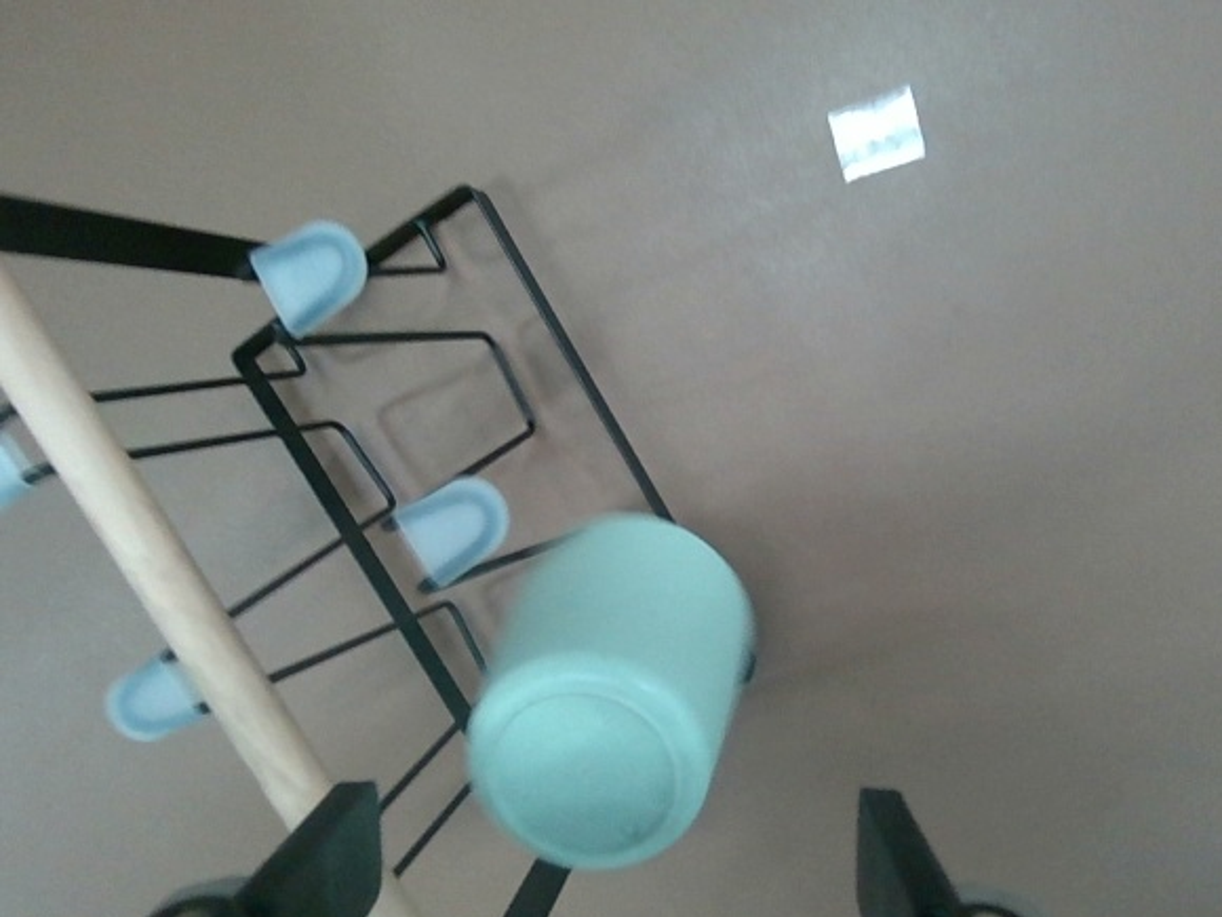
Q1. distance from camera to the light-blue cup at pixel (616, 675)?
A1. Around 20.5 centimetres.

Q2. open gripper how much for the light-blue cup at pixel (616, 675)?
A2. Best guess: 6.6 centimetres.

